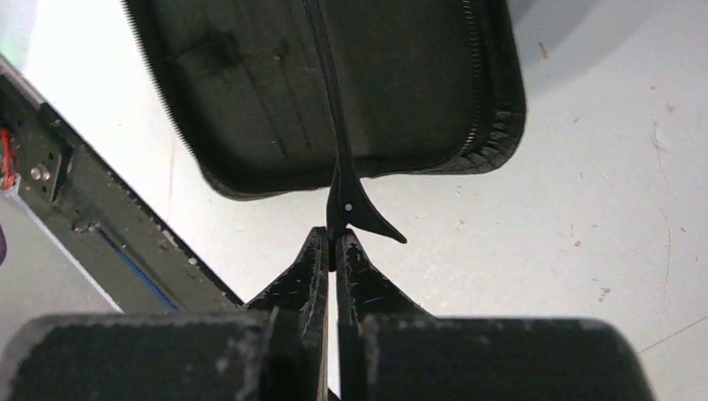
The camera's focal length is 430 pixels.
Along the camera's viewing axis, the spot at (511, 121) is 14.3 centimeters out.
The depth of the spot at (75, 280) is 40.3 centimeters.
From the camera's viewpoint, the farther of the spot at (55, 219) and the thin black clip @ (348, 208) is the spot at (55, 219).
The depth of the spot at (518, 38) is 17.2 centimeters.
The estimated distance from the spot at (75, 280) to the thin black clip @ (348, 208) is 38.8 centimeters.
The spot at (200, 235) and the spot at (511, 121) are 23.0 centimeters apart.
The spot at (289, 59) is at a depth of 21.0 centimeters.
